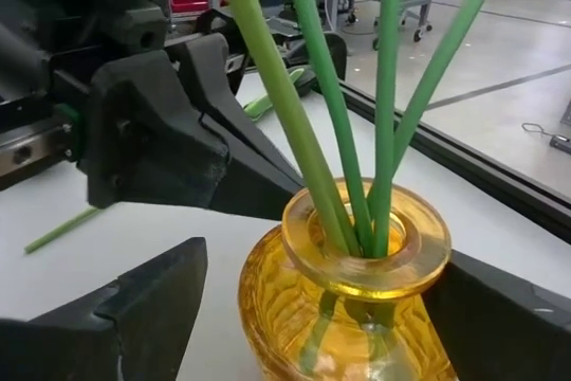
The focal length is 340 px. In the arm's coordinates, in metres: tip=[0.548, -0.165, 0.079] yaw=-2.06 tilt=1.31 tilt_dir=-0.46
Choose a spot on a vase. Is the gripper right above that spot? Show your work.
Vase: at (357, 286)
Where the gripper would land: (313, 250)
Gap right in the image ≈ 0.010 m
Gap up in the image ≈ -0.023 m
Image right, in the arm's axes = (cos(yaw), sin(yaw)) = (cos(-2.06), sin(-2.06)) = (-0.470, -0.883)
Image up, in the arm's axes = (-sin(yaw), cos(yaw)) = (0.883, -0.470)
Move = gap right * image right + gap up * image up = 0.010 * (-0.470, -0.883) + (-0.023) * (0.883, -0.470) = (-0.025, 0.002) m
New position = tip + move = (0.548, -0.165) + (-0.025, 0.002) = (0.523, -0.163) m
Length of the move = sqrt((-0.025)^2 + 0.002^2) = 0.025 m
Lined up (within 0.02 m)? 0.025 >= 0.02, so no
